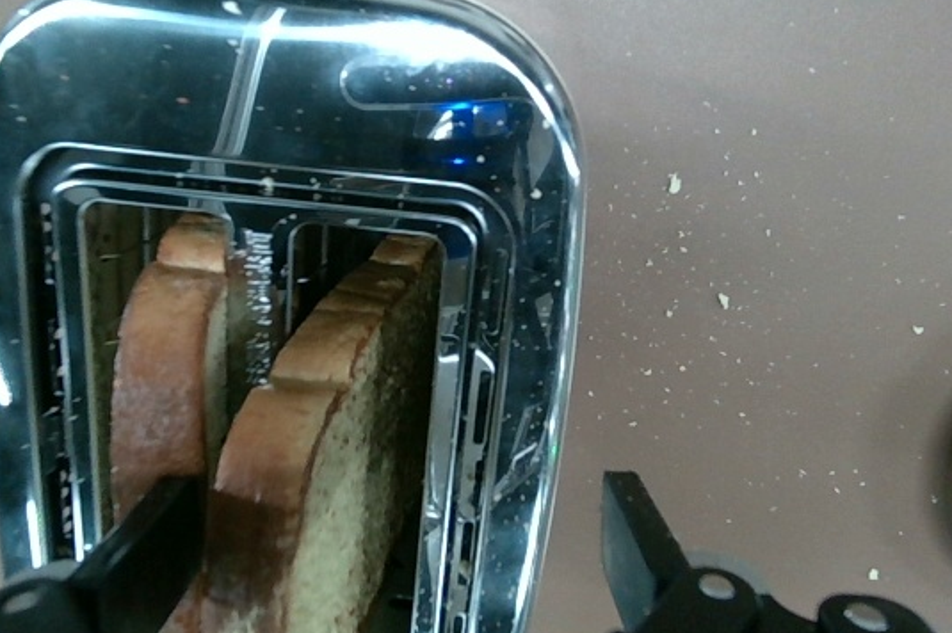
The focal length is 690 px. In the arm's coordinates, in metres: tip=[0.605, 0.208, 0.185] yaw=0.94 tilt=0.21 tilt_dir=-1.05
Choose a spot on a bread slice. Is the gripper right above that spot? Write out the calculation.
Bread slice: pixel (319, 475)
Where the gripper would land: (422, 400)
Gap right in the picture ≈ -0.014 m
Gap up in the picture ≈ 0.016 m (as if seen from straight overhead; perspective puts the point's pixel below the landing spot)
Picture right, in the arm's axes = (cos(yaw), sin(yaw)) = (cos(0.94), sin(0.94)) = (0.590, 0.808)
Picture up, in the arm's axes = (-sin(yaw), cos(yaw)) = (-0.808, 0.590)
Move = gap right × picture right + gap up × picture up = -0.014 × (0.590, 0.808) + 0.016 × (-0.808, 0.590) = (-0.021, -0.002) m
Target = tip + move = (0.605, 0.208) + (-0.021, -0.002) = (0.584, 0.206) m
Length of the move = √((-0.021)² + (-0.002)²) = 0.021 m
Lined up (within 0.02 m)? 0.021 ≥ 0.02, so no
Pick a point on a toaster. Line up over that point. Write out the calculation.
Toaster: pixel (326, 111)
Where the gripper would land: (422, 400)
Gap right in the picture ≈ -0.015 m
Gap up in the picture ≈ 0.088 m
Picture right, in the arm's axes = (cos(yaw), sin(yaw)) = (cos(0.94), sin(0.94)) = (0.590, 0.808)
Picture up, in the arm's axes = (-sin(yaw), cos(yaw)) = (-0.808, 0.590)
Move = gap right × picture right + gap up × picture up = -0.015 × (0.590, 0.808) + 0.088 × (-0.808, 0.590) = (-0.080, 0.040) m
Target = tip + move = (0.605, 0.208) + (-0.080, 0.040) = (0.525, 0.248) m
Length of the move = √((-0.080)² + 0.040²) = 0.089 m
Lined up to begin with (within 0.02 m)? 0.089 ≥ 0.02, so no
